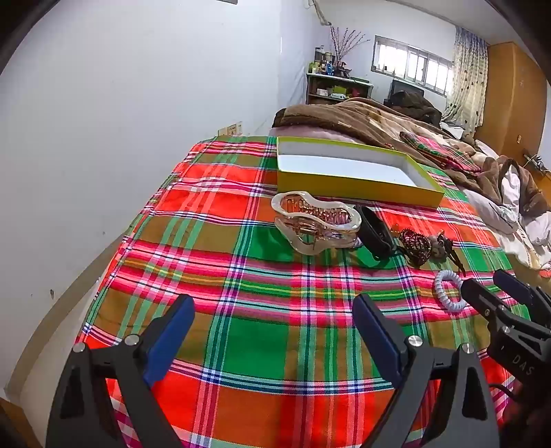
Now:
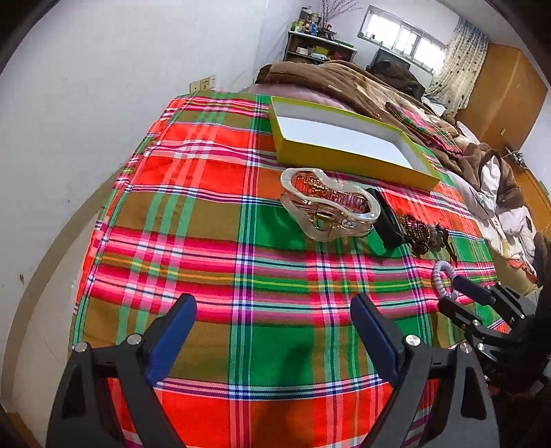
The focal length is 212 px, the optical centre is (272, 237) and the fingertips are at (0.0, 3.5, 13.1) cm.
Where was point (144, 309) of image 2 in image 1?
[149, 299]
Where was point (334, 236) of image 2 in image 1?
[320, 249]
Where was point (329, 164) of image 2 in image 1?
[328, 191]
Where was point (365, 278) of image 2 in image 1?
[351, 287]
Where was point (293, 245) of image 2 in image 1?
[282, 257]
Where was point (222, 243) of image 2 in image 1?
[220, 255]
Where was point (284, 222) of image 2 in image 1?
[276, 239]
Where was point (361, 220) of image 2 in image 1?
[340, 230]
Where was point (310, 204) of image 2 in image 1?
[292, 219]
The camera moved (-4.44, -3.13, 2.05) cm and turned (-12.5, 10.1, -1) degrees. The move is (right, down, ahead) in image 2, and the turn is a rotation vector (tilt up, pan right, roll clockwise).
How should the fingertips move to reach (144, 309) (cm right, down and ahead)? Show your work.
In image 1: (149, 299)
Lens distortion: significant, but it mostly cancels in the depth
Without the rotation = (149, 299) rotated by (12.5, -10.1, 1) degrees = (99, 253)
Disparity in y = 253 − 309 = -56 px
Pixels from centre = 253 − 237 = 16 px
Depth = (focal length × move down − pixels from centre × move ahead) / disparity = (212 × (-3.13) − 16 × 2.05) / (-56) = (-663.56 − 32.8) / (-56) = -696.36 / (-56) = 12.4 cm
Right of the camera ≈ -9.1 cm
Down from the camera ≈ 5.1 cm
From the fingertips = (right, down, depth) − fingertips = (-9.1, 5.1, 12.4) − (0.0, 3.5, 13.1) = (-9.1, 1.6, -0.7) cm
Between the fingers? no
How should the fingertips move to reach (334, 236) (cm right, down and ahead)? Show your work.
In image 1: (320, 249)
Lens distortion: small
Without the rotation = (320, 249) rotated by (12.5, -10.1, 1) degrees = (282, 203)
Disparity in x = 282 − 334 = -52 px
Pixels from centre = 282 − 272 = 10 px
Depth = (focal length × move right − pixels from centre × move ahead) / disparity = (212 × (-4.44) − 10 × 2.05) / (-52) = (-941.28 − 20.5) / (-52) = -961.78 / (-52) = 18.5 cm
Right of the camera ≈ 5.6 cm
Down from the camera ≈ -0.1 cm
From the fingertips = (right, down, depth) − fingertips = (5.6, -0.1, 18.5) − (0.0, 3.5, 13.1) = (5.6, -3.6, 5.4) cm
Between the fingers? no
